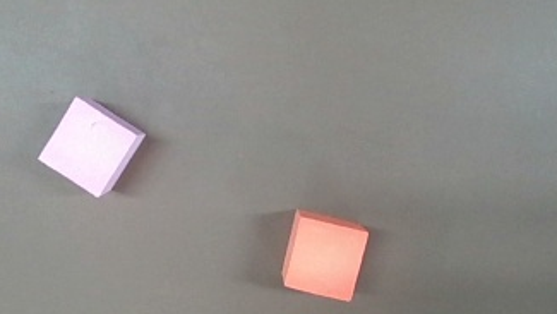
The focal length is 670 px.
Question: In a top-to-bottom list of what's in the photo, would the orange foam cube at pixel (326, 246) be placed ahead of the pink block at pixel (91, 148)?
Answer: No.

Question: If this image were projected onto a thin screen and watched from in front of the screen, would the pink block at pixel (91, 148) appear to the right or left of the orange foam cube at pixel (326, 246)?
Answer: Left.

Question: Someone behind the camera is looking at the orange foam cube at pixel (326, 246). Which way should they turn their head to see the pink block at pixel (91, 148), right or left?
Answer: Left.

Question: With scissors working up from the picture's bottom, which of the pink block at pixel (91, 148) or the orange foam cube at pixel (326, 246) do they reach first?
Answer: The orange foam cube.

